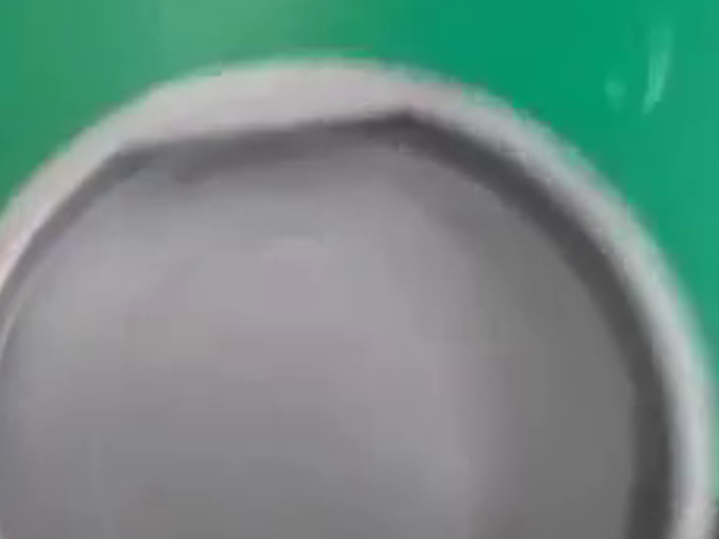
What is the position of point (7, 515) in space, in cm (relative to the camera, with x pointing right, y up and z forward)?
(-3.0, -2.1, 8.4)

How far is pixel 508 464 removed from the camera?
0.305 ft

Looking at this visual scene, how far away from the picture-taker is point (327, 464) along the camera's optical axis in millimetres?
91

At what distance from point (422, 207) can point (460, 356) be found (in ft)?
0.045

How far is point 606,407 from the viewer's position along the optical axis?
0.094 meters

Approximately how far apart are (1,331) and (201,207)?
0.021m

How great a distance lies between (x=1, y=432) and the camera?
3.35 inches

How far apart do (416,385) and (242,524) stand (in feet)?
0.065

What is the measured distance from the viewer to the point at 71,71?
128 millimetres

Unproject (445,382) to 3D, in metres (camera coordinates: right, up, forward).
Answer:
(0.007, -0.010, 0.094)

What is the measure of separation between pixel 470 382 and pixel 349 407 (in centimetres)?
1.1

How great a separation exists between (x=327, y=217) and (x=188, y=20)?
5.1 centimetres

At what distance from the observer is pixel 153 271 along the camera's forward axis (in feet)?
0.296

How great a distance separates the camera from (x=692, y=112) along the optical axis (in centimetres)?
14.2

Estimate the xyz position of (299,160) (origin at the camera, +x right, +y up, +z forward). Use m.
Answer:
(-0.006, 0.010, 0.093)

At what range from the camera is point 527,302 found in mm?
95

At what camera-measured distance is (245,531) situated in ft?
0.291

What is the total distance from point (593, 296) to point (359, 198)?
23 millimetres
